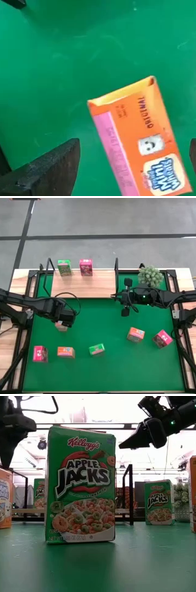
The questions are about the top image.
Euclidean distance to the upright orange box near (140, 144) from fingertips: 3mm.
